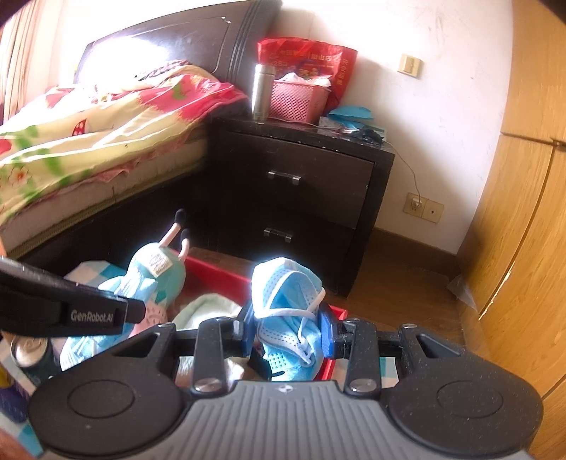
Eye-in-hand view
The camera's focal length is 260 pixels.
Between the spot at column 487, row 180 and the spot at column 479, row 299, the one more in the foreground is the spot at column 479, row 299.
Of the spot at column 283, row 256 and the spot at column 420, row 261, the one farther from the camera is the spot at column 420, row 261.
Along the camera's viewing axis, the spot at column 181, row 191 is 28.6 in out.
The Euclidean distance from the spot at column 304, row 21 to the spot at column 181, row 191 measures 34.2 in.
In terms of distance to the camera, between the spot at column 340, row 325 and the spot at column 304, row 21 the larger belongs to the spot at column 304, row 21.
